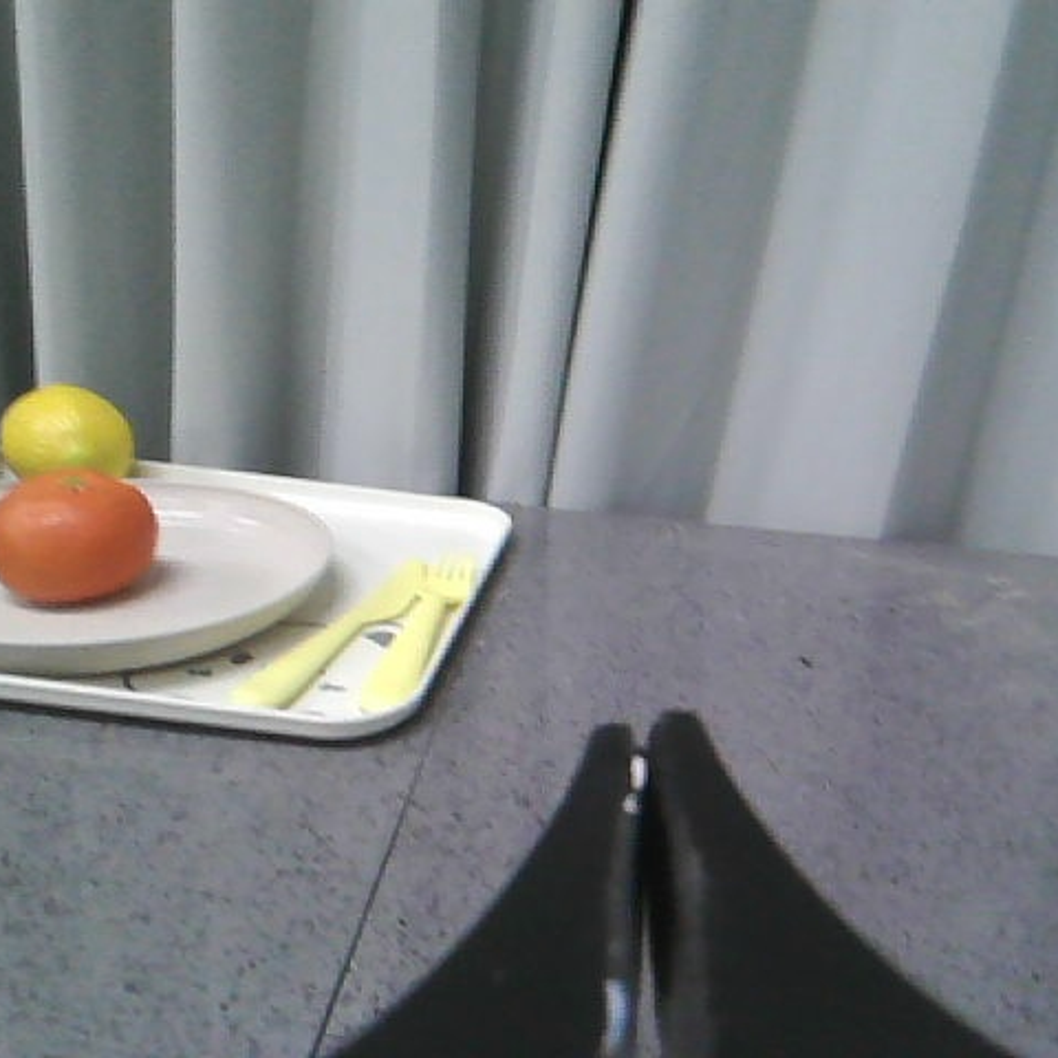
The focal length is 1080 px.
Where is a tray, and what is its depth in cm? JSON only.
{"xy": [382, 527], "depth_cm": 65.0}
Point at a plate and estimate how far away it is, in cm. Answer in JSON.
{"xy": [239, 560], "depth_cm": 57.7}
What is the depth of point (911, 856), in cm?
40.6
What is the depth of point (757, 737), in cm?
47.5
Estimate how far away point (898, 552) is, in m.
0.711
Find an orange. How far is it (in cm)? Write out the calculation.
Location: (73, 534)
Edges: (72, 470), (72, 602)
Size in pixels = 602 - 470 = 132 px
Actual size ≈ 6.2 cm
Distance = focal length · actual size / size in pixels = 1080 · 6.2 / 132 = 50.7 cm
